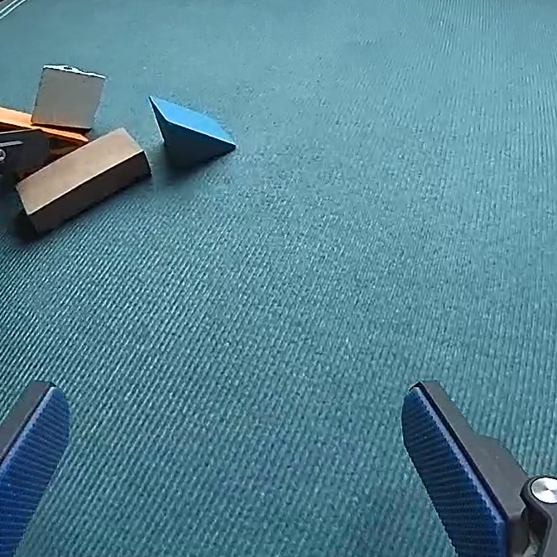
Input: Taking horizontal pixel position as a number rising toward the right, does the blue block @ <196, 139> score higher than the brown block @ <72, 184>?
(a) yes
(b) no
Output: a
Input: Would a gripper moving from the brown block @ <72, 184> to the blue block @ <196, 139> need to go leftward in the frame?
(a) no
(b) yes
Output: a
